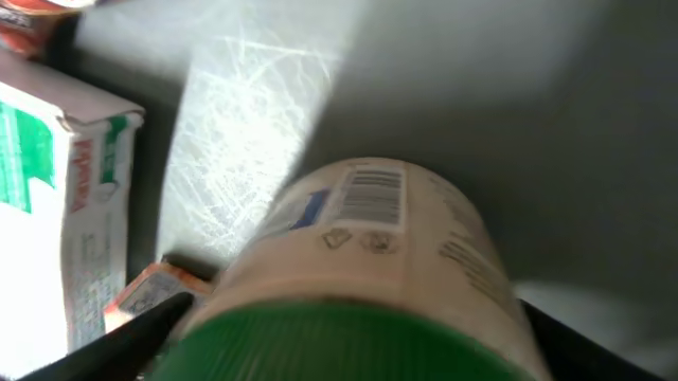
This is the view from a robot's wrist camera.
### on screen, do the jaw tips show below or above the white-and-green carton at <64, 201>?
below

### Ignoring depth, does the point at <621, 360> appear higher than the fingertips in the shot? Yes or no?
no

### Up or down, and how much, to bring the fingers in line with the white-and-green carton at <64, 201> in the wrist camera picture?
up 0.031 m

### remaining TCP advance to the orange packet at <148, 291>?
0.017 m

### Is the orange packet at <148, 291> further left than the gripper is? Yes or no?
yes

